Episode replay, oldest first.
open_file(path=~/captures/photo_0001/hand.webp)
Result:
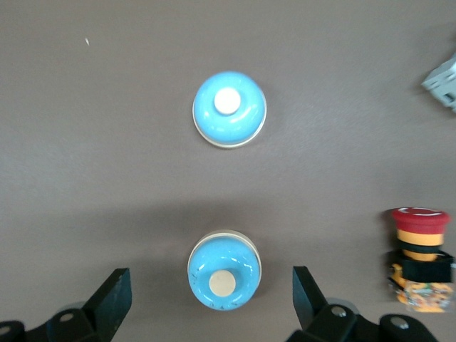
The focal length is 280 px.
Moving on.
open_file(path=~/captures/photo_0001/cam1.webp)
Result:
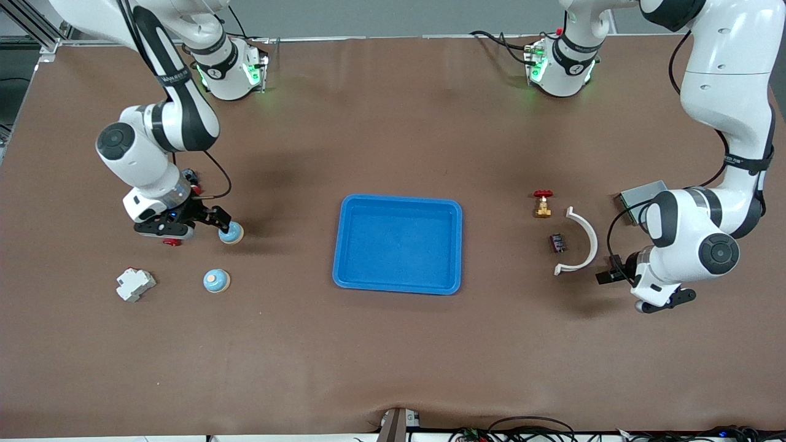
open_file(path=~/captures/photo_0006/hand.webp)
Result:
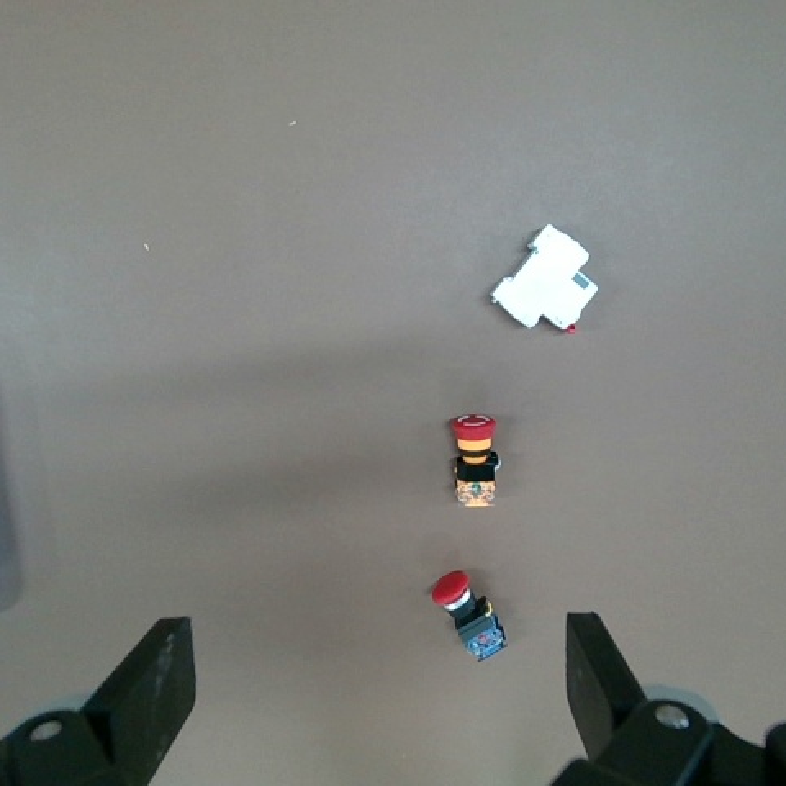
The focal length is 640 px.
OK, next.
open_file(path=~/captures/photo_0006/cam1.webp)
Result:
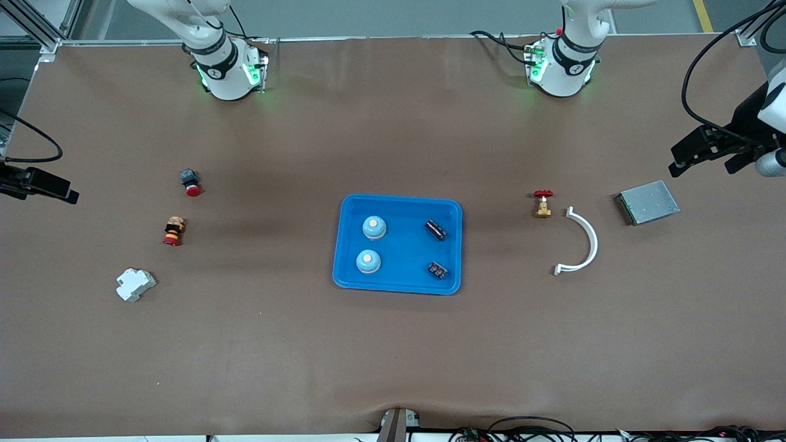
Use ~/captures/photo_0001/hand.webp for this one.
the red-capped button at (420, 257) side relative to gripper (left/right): right
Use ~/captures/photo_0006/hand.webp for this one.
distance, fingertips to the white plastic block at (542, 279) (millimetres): 403
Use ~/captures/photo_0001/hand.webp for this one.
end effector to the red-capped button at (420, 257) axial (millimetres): 44
